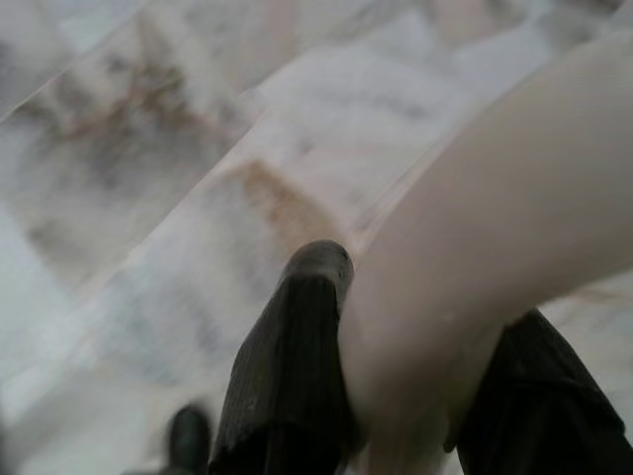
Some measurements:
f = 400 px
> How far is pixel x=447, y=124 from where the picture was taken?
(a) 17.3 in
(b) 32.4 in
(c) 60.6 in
b
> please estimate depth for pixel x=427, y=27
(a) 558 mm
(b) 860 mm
b
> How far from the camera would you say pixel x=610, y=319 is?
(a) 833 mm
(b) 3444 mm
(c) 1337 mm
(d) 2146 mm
a
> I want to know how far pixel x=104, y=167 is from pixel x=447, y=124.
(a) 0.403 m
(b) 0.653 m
b
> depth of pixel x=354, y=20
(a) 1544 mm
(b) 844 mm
b
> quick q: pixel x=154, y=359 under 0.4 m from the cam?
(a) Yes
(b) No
b
